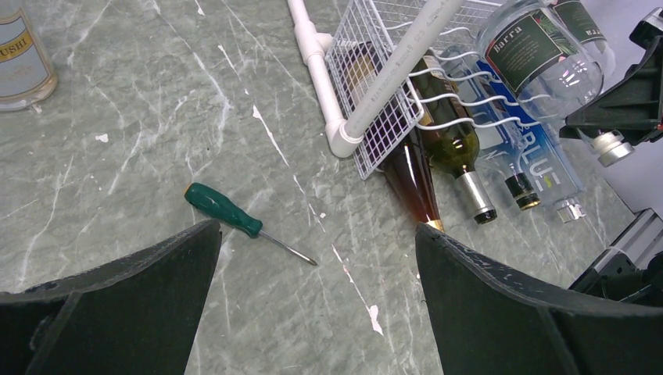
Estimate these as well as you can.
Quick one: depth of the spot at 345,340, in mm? Around 357 mm.
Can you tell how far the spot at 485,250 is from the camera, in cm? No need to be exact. Around 48 cm.
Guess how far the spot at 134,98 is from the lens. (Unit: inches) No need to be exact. Around 16 in.
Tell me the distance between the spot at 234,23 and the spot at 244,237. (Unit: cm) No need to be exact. Around 34 cm.
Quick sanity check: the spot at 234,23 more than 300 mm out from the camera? Yes.
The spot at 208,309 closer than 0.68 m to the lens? Yes.
